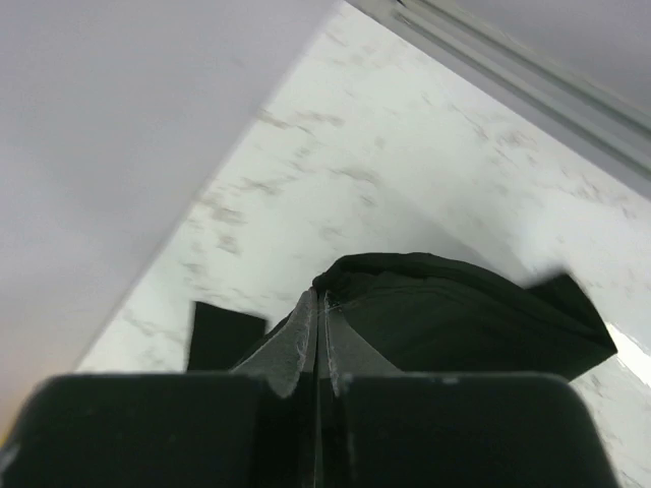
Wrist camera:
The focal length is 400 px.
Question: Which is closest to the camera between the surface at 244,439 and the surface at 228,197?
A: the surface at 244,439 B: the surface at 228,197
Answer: A

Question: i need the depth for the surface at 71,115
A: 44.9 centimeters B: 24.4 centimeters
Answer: A

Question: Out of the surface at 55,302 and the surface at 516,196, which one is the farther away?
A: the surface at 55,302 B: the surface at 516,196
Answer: A

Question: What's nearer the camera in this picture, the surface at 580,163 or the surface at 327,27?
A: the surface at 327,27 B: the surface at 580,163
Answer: B

